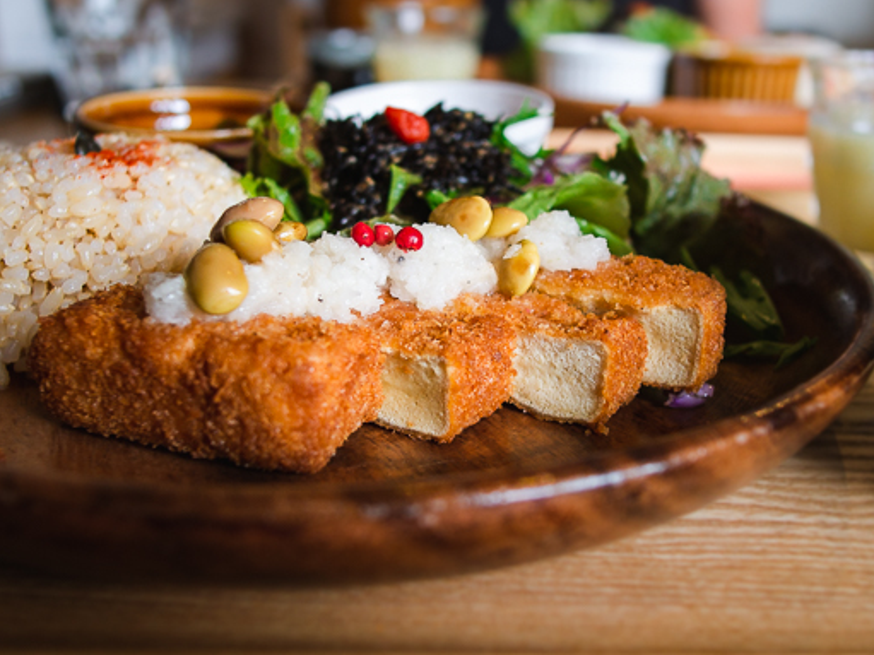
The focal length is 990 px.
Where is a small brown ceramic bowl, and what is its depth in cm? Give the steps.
Location: (177, 113)
Edge pixels: (76, 113), (269, 103)
Span in pixels = sqrt((269 - 76)**2 + (113 - 103)**2) = 193 px
Actual span ~ 6.7 cm
Depth = focal length * actual span / span in pixels = 990 * 6.7 / 193 = 34.4 cm
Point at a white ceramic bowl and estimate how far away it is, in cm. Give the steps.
Location: (454, 98)
Edge pixels: (329, 96), (555, 112)
Span in pixels = sqrt((555 - 329)**2 + (112 - 96)**2) = 227 px
Actual span ~ 8.8 cm
Depth = focal length * actual span / span in pixels = 990 * 8.8 / 227 = 38.4 cm
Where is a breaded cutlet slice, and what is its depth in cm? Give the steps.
Location: (207, 382)
Edge pixels: (33, 361), (378, 402)
Span in pixels = sqrt((378 - 33)**2 + (402 - 361)**2) = 347 px
Actual span ~ 7.5 cm
Depth = focal length * actual span / span in pixels = 990 * 7.5 / 347 = 21.4 cm
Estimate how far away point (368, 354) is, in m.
0.22
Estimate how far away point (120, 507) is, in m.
0.16
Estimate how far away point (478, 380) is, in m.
0.22
